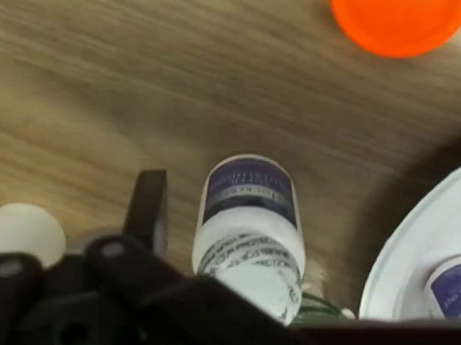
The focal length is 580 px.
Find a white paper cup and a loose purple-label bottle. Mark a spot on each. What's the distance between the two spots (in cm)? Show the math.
White paper cup: at (2, 239), depth ≈ 26.6 cm
Loose purple-label bottle: at (250, 218), depth ≈ 22.6 cm
Gap across the image ≈ 11.2 cm
Depth gap = 26.6 - 22.6 = 4.0 cm
Straight-line distance = √(gap across the image² + depth gap²) = √(11.2² + 4.0²) = 11.9 cm
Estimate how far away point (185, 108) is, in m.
0.280
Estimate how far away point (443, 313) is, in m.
0.275
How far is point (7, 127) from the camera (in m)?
0.289
